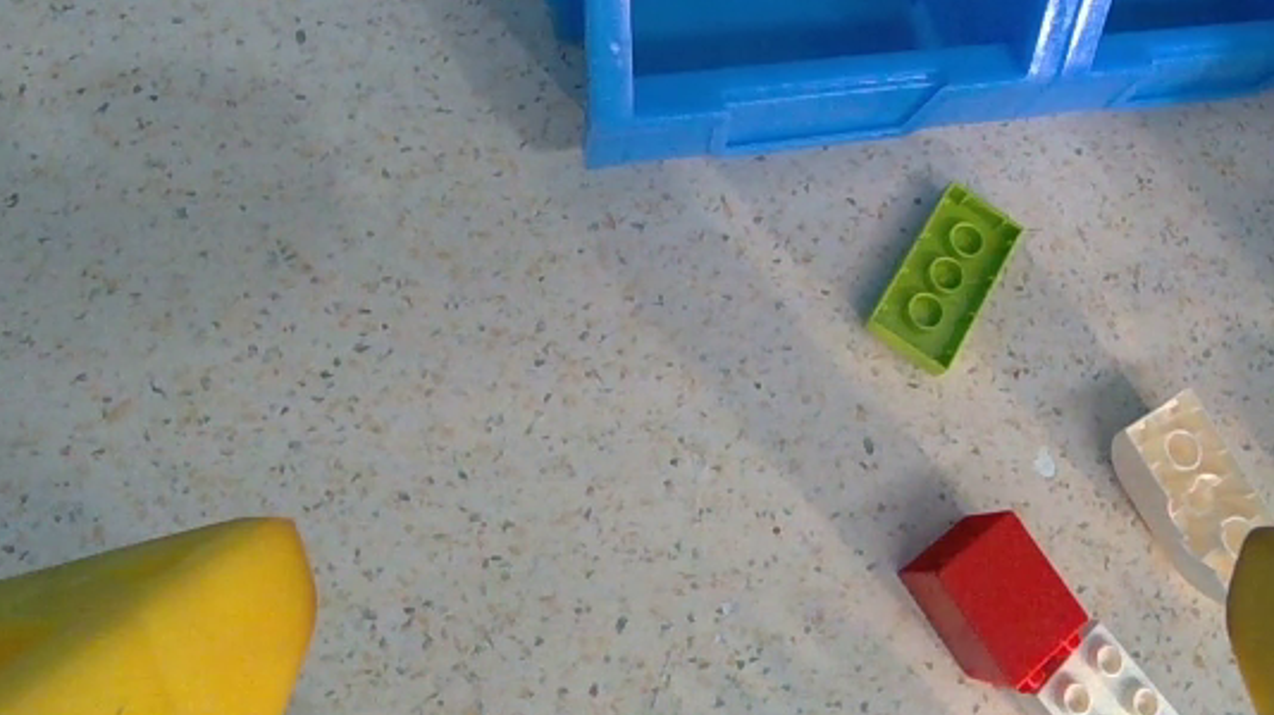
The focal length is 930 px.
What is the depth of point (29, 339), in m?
0.261
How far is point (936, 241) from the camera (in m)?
0.328
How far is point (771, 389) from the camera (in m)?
0.304
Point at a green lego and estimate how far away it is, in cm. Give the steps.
Location: (936, 294)
Opposite edges: (908, 256), (984, 302)
Apparent size = √((984 − 908)² + (302 − 256)²) = 89 px
Actual size ≈ 3.0 cm
Depth = focal length × actual size / apparent size = 930 × 3.0 / 89 = 31.3 cm
